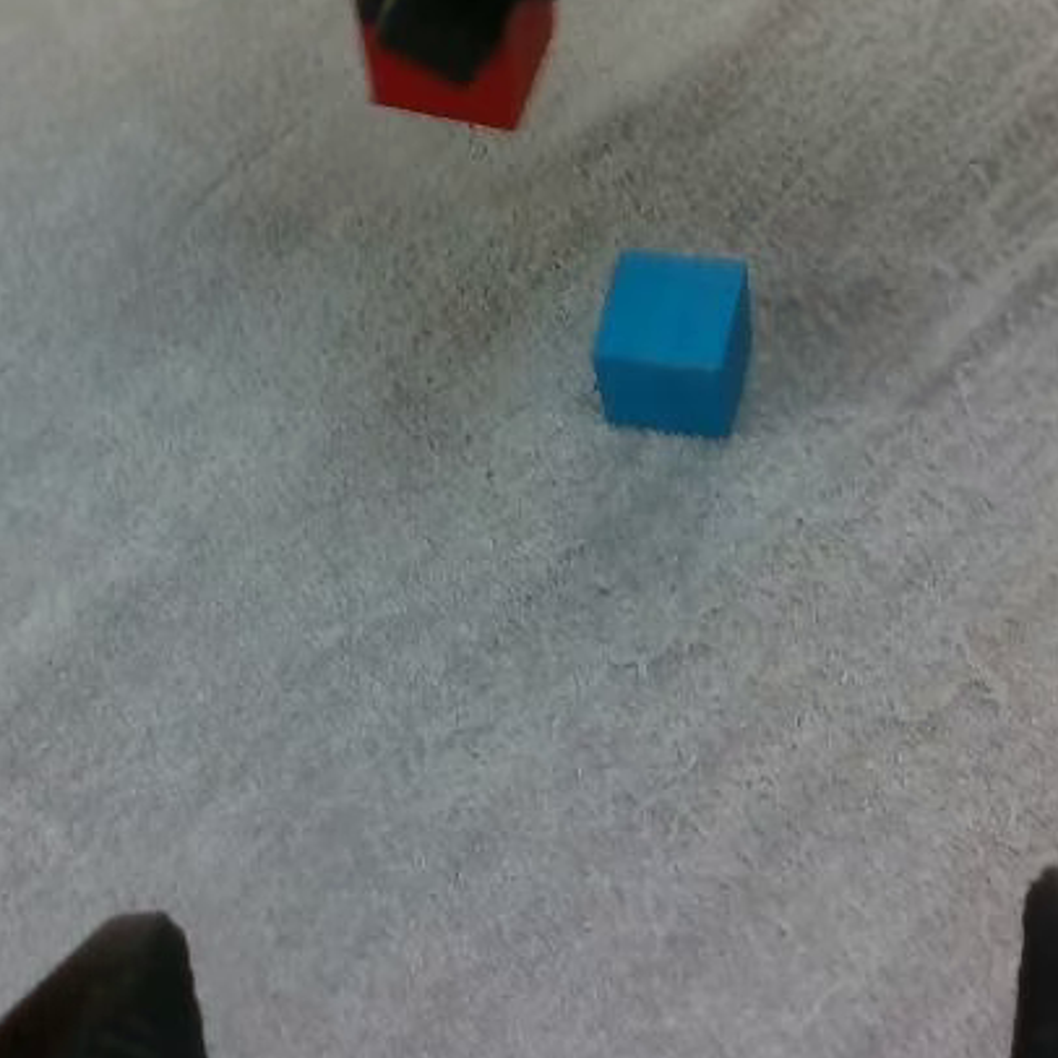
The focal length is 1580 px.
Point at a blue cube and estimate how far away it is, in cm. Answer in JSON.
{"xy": [673, 342], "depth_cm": 45.7}
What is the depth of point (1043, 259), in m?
0.50
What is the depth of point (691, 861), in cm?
43.2
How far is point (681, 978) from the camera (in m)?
0.42
